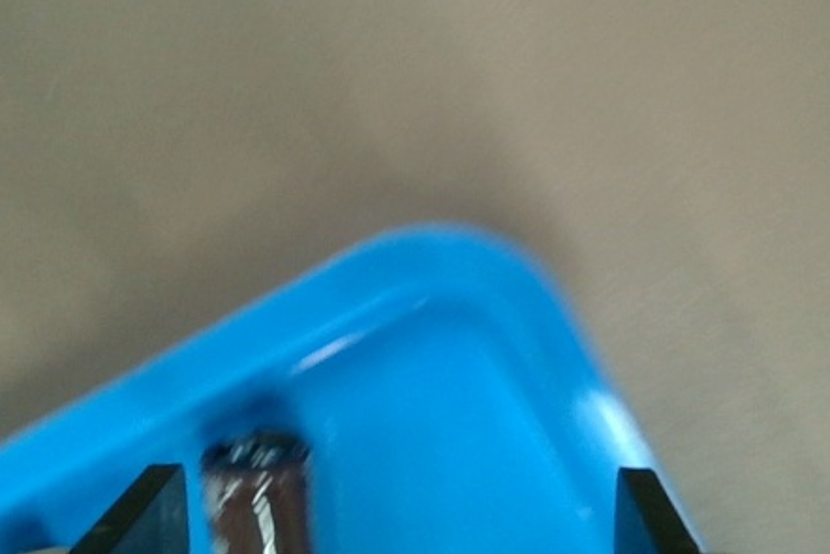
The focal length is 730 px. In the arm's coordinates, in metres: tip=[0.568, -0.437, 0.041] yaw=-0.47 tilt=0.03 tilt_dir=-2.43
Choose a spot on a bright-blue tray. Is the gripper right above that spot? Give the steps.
Bright-blue tray: at (464, 425)
Spot straight below the gripper: (413, 428)
Gap right in the picture ≈ 0.015 m
Gap up in the picture ≈ 0.001 m
Picture right, in the arm's axes = (cos(yaw), sin(yaw)) = (cos(-0.47), sin(-0.47)) = (0.892, -0.453)
Picture up, in the arm's axes = (-sin(yaw), cos(yaw)) = (0.453, 0.892)
Move = gap right × picture right + gap up × picture up = 0.015 × (0.892, -0.453) + 0.001 × (0.453, 0.892) = (0.014, -0.006) m
New position = tip + move = (0.568, -0.437) + (0.014, -0.006) = (0.582, -0.443) m
Length of the move = √(0.014² + (-0.006)²) = 0.015 m
Lined up (within 0.02 m)? 0.015 < 0.02, so yes
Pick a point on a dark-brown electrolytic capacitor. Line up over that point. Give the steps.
Dark-brown electrolytic capacitor: at (256, 476)
Spot straight below the gripper: (413, 428)
Gap right in the picture ≈ -0.040 m
Gap up in the picture ≈ -0.003 m
Picture right, in the arm's axes = (cos(yaw), sin(yaw)) = (cos(-0.47), sin(-0.47)) = (0.892, -0.453)
Picture up, in the arm's axes = (-sin(yaw), cos(yaw)) = (0.453, 0.892)
Move = gap right × picture right + gap up × picture up = -0.040 × (0.892, -0.453) + (-0.003) × (0.453, 0.892) = (-0.037, 0.015) m
New position = tip + move = (0.568, -0.437) + (-0.037, 0.015) = (0.531, -0.422) m
Length of the move = √((-0.037)² + 0.015²) = 0.040 m
Lined up before the move (within 0.02 m)? 0.040 ≥ 0.02, so no
